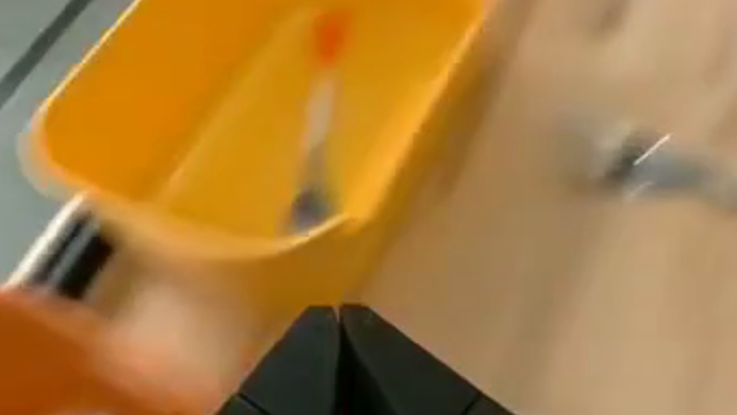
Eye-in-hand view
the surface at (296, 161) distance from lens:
0.340 meters.
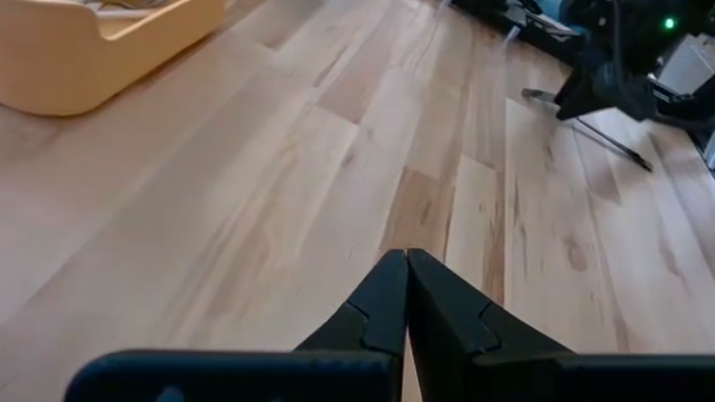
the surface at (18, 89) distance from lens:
0.212 meters.
